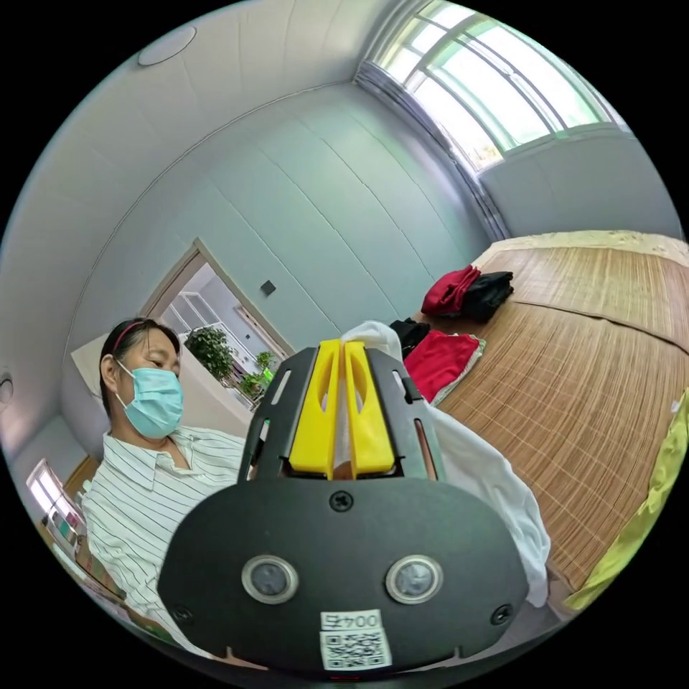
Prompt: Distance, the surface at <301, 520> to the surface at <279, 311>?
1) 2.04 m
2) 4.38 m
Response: 1

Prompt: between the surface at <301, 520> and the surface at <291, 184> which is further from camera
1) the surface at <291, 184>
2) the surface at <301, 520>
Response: 1

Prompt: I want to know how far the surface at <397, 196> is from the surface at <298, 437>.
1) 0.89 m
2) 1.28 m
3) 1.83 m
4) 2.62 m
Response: 4

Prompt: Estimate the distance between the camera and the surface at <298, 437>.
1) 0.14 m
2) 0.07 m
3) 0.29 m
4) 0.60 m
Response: 2

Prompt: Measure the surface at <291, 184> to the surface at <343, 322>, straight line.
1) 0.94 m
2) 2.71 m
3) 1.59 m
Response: 3

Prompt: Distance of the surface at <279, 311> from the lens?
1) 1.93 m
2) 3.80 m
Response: 1

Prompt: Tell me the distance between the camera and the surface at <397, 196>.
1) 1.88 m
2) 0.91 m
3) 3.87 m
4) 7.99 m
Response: 1

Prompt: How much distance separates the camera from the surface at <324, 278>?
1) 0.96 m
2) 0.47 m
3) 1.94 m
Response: 3

